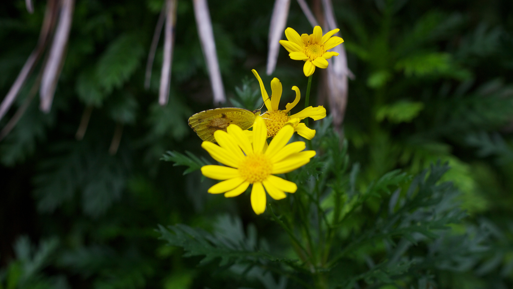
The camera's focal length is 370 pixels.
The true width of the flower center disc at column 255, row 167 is 14 mm.
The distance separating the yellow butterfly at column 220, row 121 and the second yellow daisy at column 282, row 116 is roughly 28 mm.
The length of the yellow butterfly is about 31 mm.
